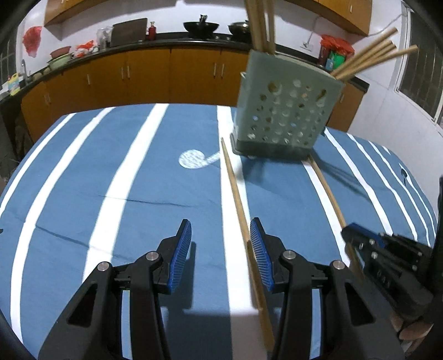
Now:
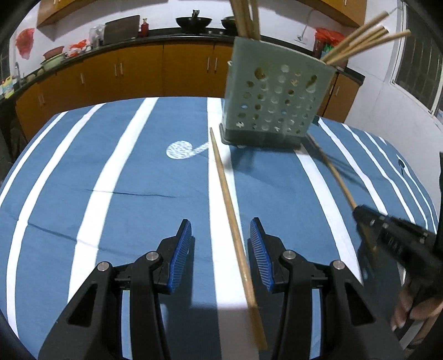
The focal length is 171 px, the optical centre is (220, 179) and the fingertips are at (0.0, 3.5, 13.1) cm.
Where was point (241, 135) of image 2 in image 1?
[252, 146]
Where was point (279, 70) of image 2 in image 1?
[291, 84]
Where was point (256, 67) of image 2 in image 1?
[270, 80]
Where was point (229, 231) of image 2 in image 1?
[242, 241]
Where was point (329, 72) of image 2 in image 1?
[338, 87]
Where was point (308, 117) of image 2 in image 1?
[317, 130]
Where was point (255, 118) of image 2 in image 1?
[265, 130]
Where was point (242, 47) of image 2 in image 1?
[258, 61]
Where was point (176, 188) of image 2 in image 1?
[189, 197]
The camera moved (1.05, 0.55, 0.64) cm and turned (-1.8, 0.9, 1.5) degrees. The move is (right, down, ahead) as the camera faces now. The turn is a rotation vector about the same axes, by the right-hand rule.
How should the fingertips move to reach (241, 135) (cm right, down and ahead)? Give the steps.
In image 1: (252, 146)
Lens distortion: small
With the camera's turn undone = (252, 146) rotated by (1.8, -0.9, -1.5) degrees = (248, 140)
Disparity in x = 248 − 241 = 7 px, too small to triangulate
Depth by eye ≈ 22.7 cm
Right of the camera ≈ 2.8 cm
Down from the camera ≈ -6.1 cm
From the fingertips = (right, down, depth) − fingertips = (2.8, -6.1, 22.7) − (0.0, 3.5, 13.1) = (2.8, -9.6, 9.6) cm
If I closed now, would that point be between the fingertips? no
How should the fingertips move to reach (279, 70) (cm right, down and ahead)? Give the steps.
In image 1: (291, 84)
Lens distortion: too large to triangulate
Depth by eye ≈ 15.5 cm
Right of the camera ≈ 6.6 cm
Down from the camera ≈ -12.2 cm
From the fingertips = (right, down, depth) − fingertips = (6.6, -12.2, 15.5) − (0.0, 3.5, 13.1) = (6.6, -15.7, 2.4) cm
If I closed now, would that point be between the fingertips? no
